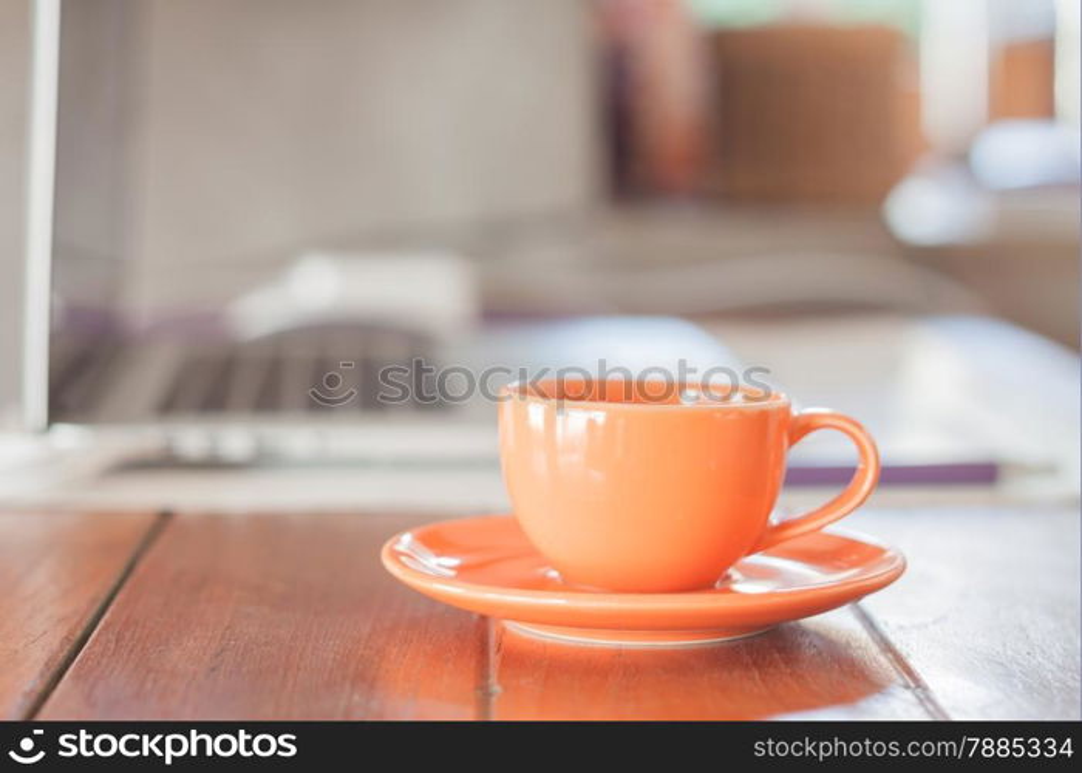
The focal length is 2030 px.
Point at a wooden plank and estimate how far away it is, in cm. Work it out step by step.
Pixel: (274, 629)
Edge pixels: (95, 633), (481, 626)
Size in pixels = √((481 - 95)² + (633 - 626)²) = 386 px
True size ≈ 10.9 cm
Distance from the camera = focal length × true size / size in pixels = 2030 × 10.9 / 386 = 57.3 cm
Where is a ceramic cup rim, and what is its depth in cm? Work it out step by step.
Pixel: (629, 405)
Edge pixels: (500, 393), (790, 402)
Size in pixels = √((790 - 500)² + (402 - 393)²) = 290 px
True size ≈ 8.3 cm
Distance from the camera = focal length × true size / size in pixels = 2030 × 8.3 / 290 = 58.1 cm
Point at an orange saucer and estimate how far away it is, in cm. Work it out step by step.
Pixel: (632, 617)
Edge pixels: (387, 566), (892, 580)
Size in pixels = √((892 - 387)² + (580 - 566)²) = 505 px
True size ≈ 14.0 cm
Distance from the camera = focal length × true size / size in pixels = 2030 × 14.0 / 505 = 56.3 cm
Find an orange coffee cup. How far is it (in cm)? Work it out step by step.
Pixel: (660, 478)
Edge pixels: (506, 475), (877, 478)
Size in pixels = √((877 - 506)² + (478 - 475)²) = 371 px
True size ≈ 10.2 cm
Distance from the camera = focal length × true size / size in pixels = 2030 × 10.2 / 371 = 55.8 cm
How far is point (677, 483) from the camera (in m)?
0.554
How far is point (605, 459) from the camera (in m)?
0.554
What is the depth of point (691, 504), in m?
0.556
